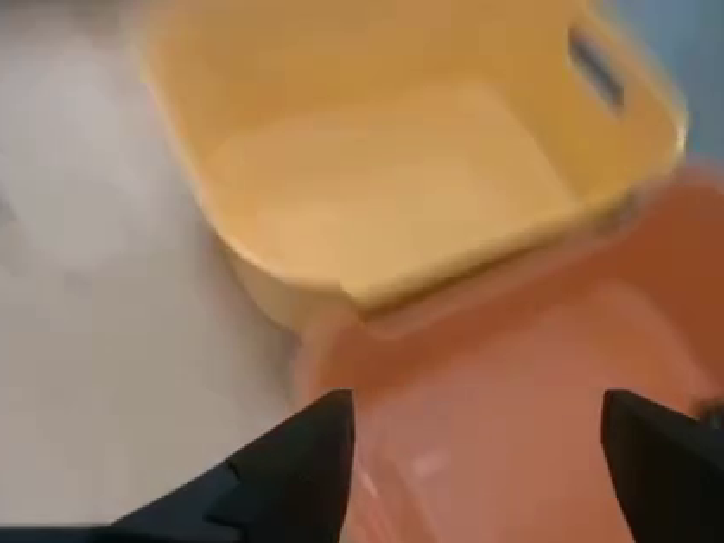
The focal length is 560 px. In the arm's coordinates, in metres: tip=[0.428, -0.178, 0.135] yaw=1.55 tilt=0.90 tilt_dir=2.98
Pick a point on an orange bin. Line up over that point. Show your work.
Orange bin: pixel (683, 308)
Going straight down, the gripper lands at: (394, 523)
Offset right in the picture ≈ 0.132 m
Offset up in the picture ≈ 0.098 m
Picture right, in the arm's axes = (cos(yaw), sin(yaw)) = (cos(1.55), sin(1.55)) = (0.021, 1.000)
Picture up, in the arm's axes = (-sin(yaw), cos(yaw)) = (-1.000, 0.021)
Move = offset right × picture right + offset up × picture up = 0.132 × (0.021, 1.000) + 0.098 × (-1.000, 0.021) = (-0.095, 0.134) m
New position = tip + move = (0.428, -0.178) + (-0.095, 0.134) = (0.333, -0.044) m
Length of the move = √((-0.095)² + 0.134²) = 0.164 m
Lined up before the move (within 0.02 m)? 0.164 ≥ 0.02, so no
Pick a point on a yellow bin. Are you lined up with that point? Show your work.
Yellow bin: pixel (410, 132)
Going straight down, the gripper lands at: (394, 523)
Offset right in the picture ≈ 0.000 m
Offset up in the picture ≈ 0.199 m
Picture right, in the arm's axes = (cos(yaw), sin(yaw)) = (cos(1.55), sin(1.55)) = (0.021, 1.000)
Picture up, in the arm's axes = (-sin(yaw), cos(yaw)) = (-1.000, 0.021)
Move = offset right × picture right + offset up × picture up = 0.000 × (0.021, 1.000) + 0.199 × (-1.000, 0.021) = (-0.199, 0.004) m
New position = tip + move = (0.428, -0.178) + (-0.199, 0.004) = (0.229, -0.174) m
Length of the move = √((-0.199)² + 0.004²) = 0.199 m
Lined up (within 0.02 m)? 0.199 ≥ 0.02, so no
